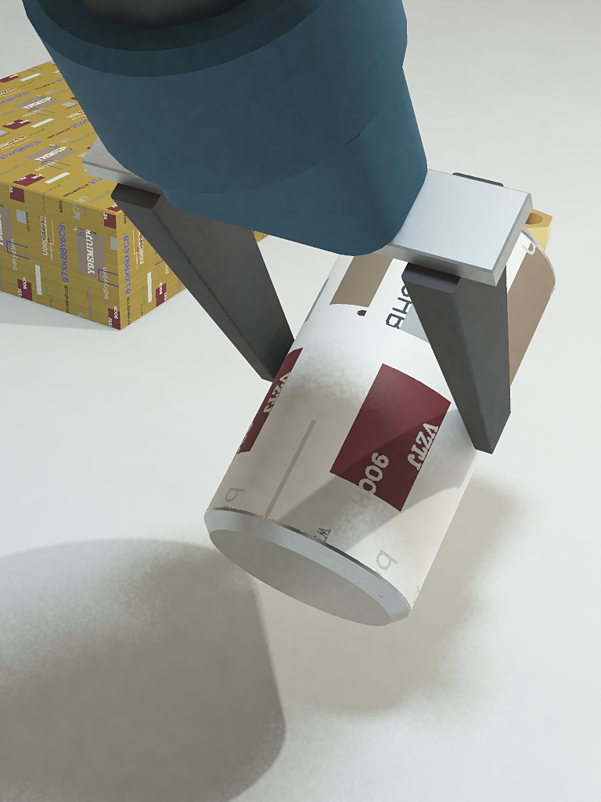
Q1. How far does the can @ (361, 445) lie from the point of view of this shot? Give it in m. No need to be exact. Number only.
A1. 0.36

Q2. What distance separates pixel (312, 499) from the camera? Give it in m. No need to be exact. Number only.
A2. 0.36

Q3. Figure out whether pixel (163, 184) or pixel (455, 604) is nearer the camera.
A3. pixel (163, 184)

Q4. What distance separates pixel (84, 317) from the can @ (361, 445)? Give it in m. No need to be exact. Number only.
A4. 0.29

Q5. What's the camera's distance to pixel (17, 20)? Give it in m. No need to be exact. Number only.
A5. 1.06

